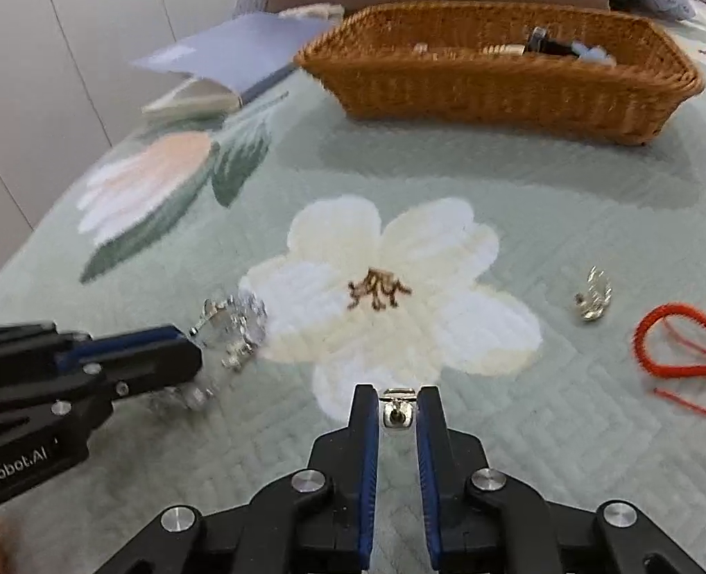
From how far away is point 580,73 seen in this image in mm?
189

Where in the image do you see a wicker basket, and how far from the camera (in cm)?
(501, 98), 24.0 cm

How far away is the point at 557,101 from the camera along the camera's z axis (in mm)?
224

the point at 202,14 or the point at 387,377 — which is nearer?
the point at 387,377

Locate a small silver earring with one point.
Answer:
[397,410]

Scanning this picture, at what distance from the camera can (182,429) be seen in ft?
0.53

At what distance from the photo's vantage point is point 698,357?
0.13 m

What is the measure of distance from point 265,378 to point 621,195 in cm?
20.7

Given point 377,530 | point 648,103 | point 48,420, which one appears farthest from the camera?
point 648,103

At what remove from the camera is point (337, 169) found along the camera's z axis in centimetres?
26.6

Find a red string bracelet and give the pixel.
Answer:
[699,348]

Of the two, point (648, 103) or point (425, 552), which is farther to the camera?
point (648, 103)

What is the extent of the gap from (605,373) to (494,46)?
0.33 meters

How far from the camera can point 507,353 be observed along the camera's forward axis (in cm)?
15.3

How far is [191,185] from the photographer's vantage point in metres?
0.30

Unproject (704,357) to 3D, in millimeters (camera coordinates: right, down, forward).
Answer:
(139, 28, 126)

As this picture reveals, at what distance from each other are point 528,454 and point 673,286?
0.351 feet

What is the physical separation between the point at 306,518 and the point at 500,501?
0.04m

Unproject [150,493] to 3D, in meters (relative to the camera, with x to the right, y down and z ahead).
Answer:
(-0.082, 0.081, 0.142)

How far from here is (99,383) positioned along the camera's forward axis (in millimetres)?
129
